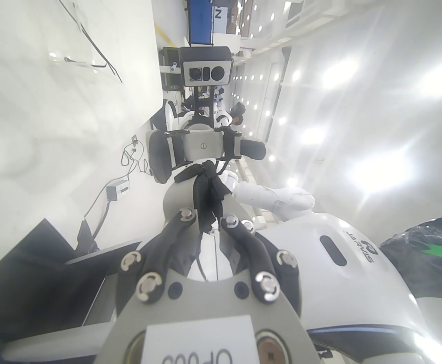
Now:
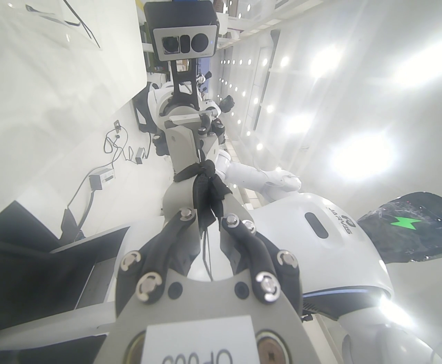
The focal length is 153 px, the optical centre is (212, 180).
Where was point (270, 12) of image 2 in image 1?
[281, 31]
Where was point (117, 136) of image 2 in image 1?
[134, 150]
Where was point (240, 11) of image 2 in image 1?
[252, 31]
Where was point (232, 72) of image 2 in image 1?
[244, 87]
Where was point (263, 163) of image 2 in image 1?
[275, 174]
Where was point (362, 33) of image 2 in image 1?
[376, 46]
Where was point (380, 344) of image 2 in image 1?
out of view
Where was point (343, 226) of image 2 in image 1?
[363, 254]
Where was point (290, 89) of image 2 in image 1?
[302, 102]
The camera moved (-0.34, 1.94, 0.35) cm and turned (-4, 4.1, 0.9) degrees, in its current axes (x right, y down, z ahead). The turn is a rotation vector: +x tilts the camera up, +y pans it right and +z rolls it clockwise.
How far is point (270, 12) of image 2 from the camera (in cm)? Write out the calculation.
Match in image 1: (281, 31)
Lens distortion: small
With the camera's turn undone = (281, 31) rotated by (4, -4.1, -0.9) degrees = (270, 13)
Shift in y = 13 - 12 = 1 px, too small to triangulate
Estimated depth ≈ 456.2 cm
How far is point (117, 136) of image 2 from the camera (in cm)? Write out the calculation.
Match in image 1: (134, 150)
Lens distortion: small
With the camera's turn undone = (134, 150) rotated by (4, -4.1, -0.9) degrees = (118, 139)
Shift in y = 139 - 136 = 3 px, too small to triangulate
Estimated depth ≈ 168.7 cm
